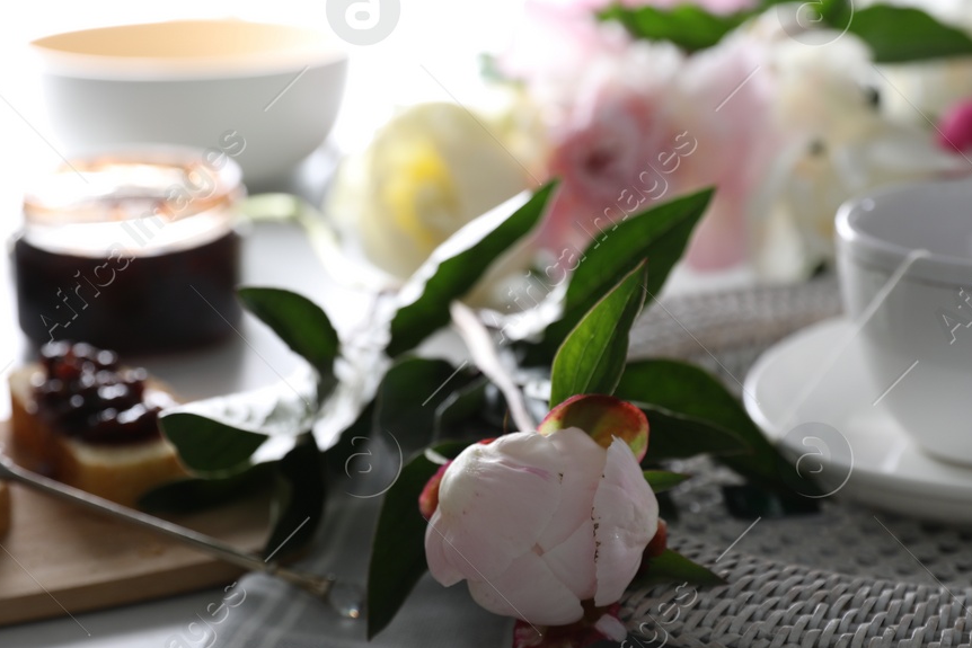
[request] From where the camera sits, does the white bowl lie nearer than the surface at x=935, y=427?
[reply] no
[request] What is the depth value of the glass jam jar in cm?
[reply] approx. 72.4 cm
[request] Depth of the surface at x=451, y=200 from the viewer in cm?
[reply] approx. 74.4 cm
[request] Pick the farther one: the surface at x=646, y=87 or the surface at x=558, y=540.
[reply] the surface at x=646, y=87
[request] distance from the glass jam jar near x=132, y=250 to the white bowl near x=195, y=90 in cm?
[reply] approx. 11.9 cm
